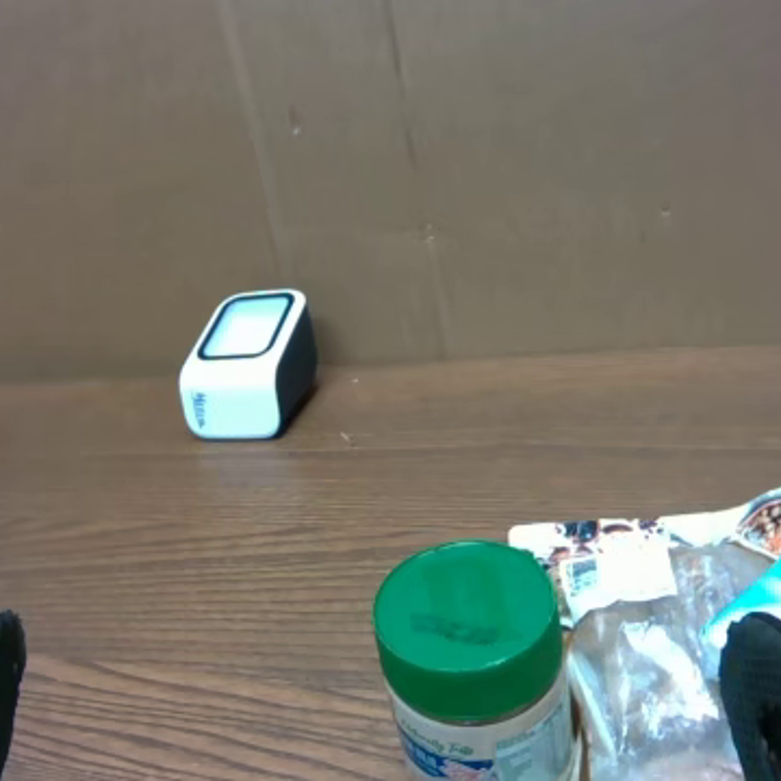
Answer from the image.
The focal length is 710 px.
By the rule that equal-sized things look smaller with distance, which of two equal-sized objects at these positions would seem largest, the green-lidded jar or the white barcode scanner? the green-lidded jar
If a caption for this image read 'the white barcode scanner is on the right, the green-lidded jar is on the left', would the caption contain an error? yes
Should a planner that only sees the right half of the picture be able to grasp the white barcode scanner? no
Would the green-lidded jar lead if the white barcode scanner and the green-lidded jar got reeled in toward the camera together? yes
